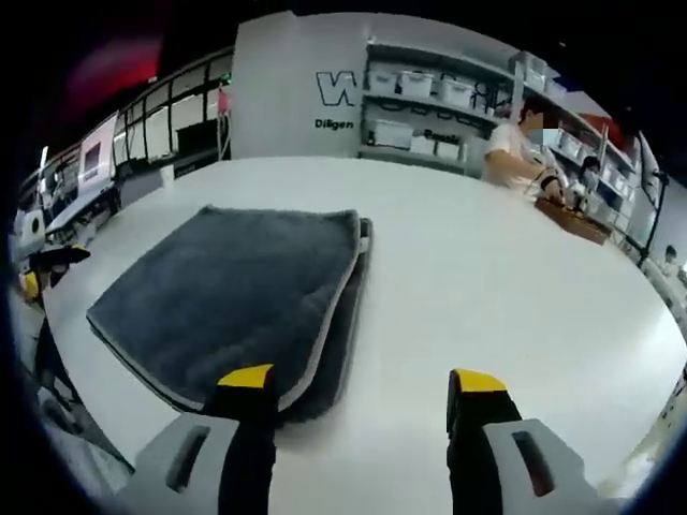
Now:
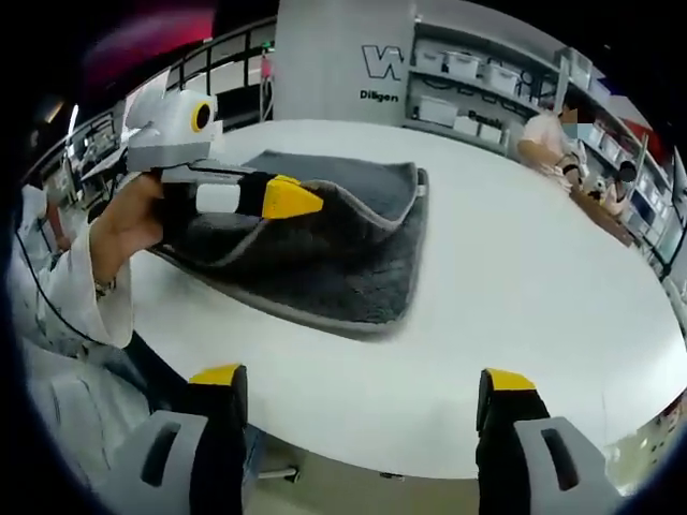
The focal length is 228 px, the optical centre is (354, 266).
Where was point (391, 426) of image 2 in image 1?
out of view
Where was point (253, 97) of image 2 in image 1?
[212, 132]
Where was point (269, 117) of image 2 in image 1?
[227, 154]
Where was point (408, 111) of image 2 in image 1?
[363, 136]
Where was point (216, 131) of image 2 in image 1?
[166, 178]
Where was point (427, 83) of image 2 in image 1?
[381, 106]
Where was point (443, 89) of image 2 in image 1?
[398, 111]
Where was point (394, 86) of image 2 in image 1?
[348, 112]
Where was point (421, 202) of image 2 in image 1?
[363, 258]
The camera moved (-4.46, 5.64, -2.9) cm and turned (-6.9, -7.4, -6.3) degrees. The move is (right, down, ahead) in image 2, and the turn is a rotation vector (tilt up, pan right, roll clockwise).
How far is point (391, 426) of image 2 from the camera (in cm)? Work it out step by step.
In image 1: out of view, so can't triangulate
Depth ≈ 11.7 cm
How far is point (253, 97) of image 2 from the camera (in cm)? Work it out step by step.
In image 1: (212, 132)
Lens distortion: too large to triangulate
Depth ≈ 240.0 cm
